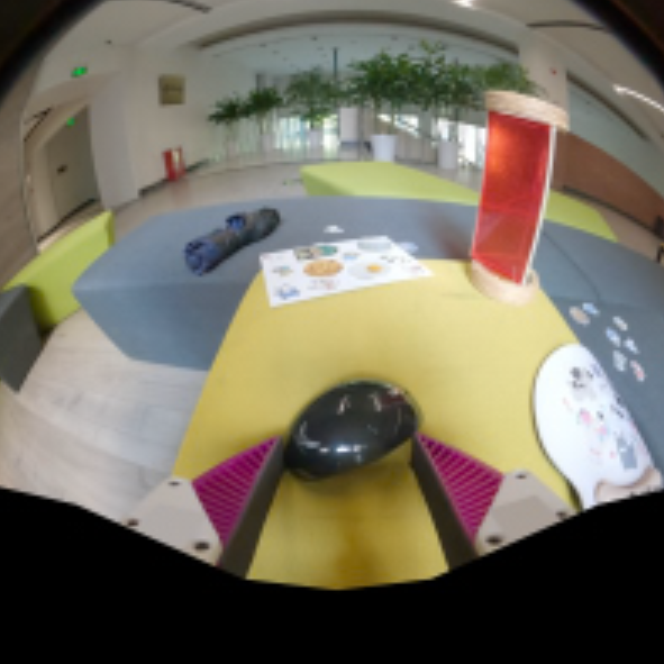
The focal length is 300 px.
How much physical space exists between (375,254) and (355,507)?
0.342m

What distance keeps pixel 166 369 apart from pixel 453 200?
3.430 feet

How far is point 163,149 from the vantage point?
3.769 meters

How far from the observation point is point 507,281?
0.312 meters

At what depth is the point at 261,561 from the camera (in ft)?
0.451

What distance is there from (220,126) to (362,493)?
22.830ft

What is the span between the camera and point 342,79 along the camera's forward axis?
4.073 m

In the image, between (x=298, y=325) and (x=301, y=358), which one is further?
(x=298, y=325)

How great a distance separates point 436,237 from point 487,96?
0.372 metres

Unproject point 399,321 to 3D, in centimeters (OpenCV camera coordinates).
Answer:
(7.0, -1.0, 30.1)

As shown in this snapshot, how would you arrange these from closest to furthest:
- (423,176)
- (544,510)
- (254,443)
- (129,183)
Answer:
1. (544,510)
2. (254,443)
3. (423,176)
4. (129,183)

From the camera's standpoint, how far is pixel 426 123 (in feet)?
11.465

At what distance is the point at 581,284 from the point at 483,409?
0.491 metres

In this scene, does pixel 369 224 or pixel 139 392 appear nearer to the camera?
pixel 369 224

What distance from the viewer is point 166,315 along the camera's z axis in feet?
1.973

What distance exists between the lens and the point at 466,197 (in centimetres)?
82.7

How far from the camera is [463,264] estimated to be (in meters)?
0.391

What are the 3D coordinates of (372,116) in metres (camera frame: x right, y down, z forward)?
(0.619, -3.368, 3.673)

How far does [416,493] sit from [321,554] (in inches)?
2.91

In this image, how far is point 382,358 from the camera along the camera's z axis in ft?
0.871

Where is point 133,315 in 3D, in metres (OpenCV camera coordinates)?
(-0.506, -0.039, 0.624)

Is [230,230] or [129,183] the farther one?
[129,183]

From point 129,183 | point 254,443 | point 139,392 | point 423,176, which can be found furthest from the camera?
point 129,183
